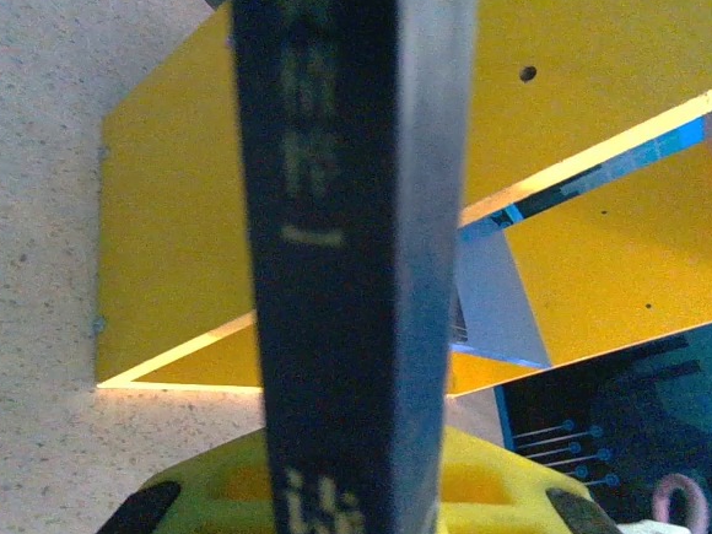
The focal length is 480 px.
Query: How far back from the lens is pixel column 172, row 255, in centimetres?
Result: 25.7 centimetres
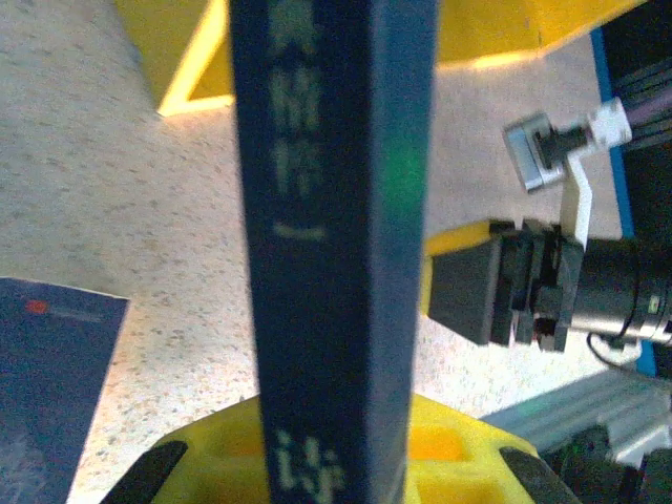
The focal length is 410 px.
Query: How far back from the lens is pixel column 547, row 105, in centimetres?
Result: 52.9 centimetres
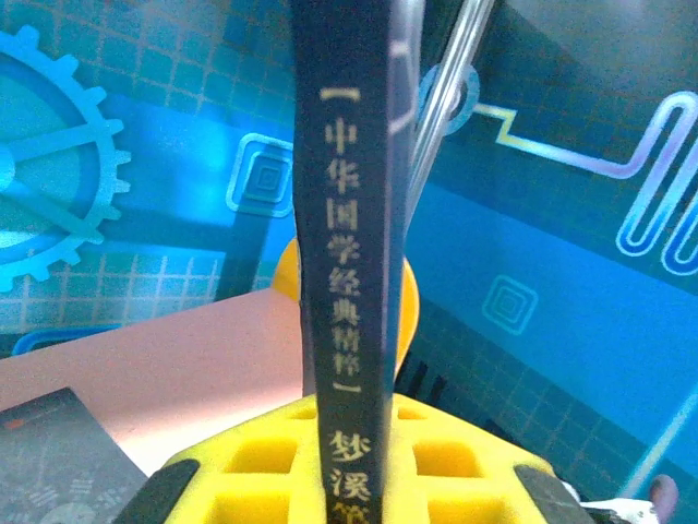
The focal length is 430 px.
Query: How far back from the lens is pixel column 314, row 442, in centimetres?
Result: 6.7 centimetres
